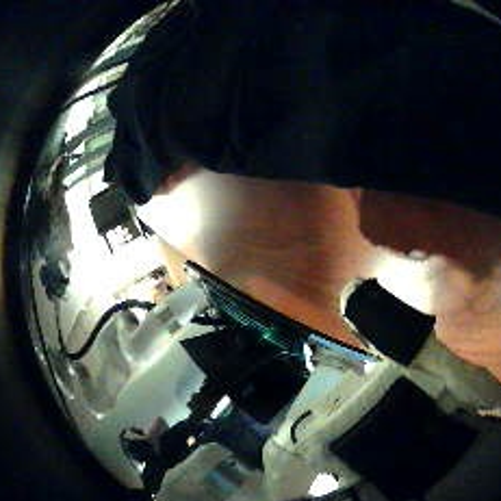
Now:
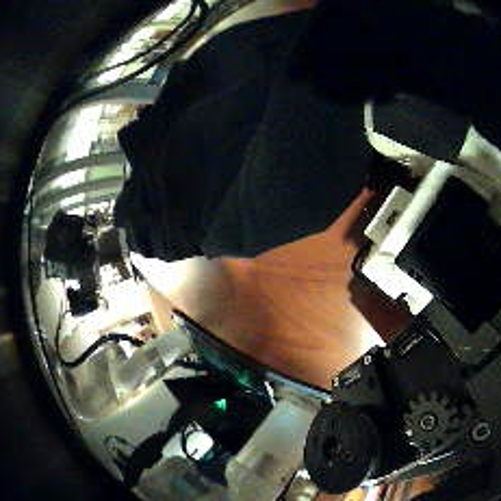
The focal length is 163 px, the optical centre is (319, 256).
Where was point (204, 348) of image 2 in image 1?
[224, 302]
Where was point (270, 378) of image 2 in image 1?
[310, 340]
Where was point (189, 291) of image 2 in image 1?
[205, 234]
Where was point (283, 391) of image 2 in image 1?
[325, 355]
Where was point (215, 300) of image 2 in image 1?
[254, 243]
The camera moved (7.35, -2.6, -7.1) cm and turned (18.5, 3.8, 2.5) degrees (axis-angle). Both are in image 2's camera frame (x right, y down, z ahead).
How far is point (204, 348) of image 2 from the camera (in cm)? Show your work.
In image 1: (224, 302)
Lens distortion: too large to triangulate
Estimated depth: about 37.7 cm
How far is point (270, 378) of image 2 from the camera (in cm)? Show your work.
In image 1: (310, 340)
Lens distortion: too large to triangulate
Estimated depth: about 26.4 cm
